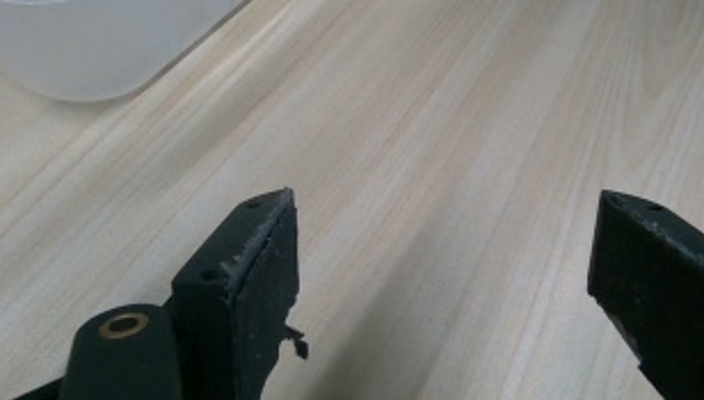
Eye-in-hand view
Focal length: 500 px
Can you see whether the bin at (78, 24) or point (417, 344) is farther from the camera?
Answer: Point (417, 344)
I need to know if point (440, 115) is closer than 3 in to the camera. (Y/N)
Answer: N
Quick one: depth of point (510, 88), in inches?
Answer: 7.4 in
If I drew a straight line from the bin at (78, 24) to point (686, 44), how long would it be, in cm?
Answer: 24.5 cm
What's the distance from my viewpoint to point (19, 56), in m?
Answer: 0.129 m
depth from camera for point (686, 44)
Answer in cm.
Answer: 21.9 cm
